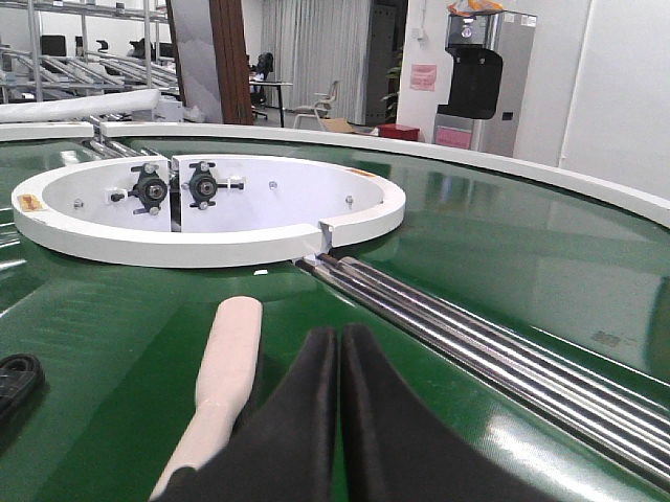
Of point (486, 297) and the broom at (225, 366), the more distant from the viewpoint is point (486, 297).
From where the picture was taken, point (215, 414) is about 28.4 centimeters away.
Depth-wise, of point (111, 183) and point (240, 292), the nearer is point (240, 292).
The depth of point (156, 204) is 105.4 centimeters.
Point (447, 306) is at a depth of 58.5 centimeters.
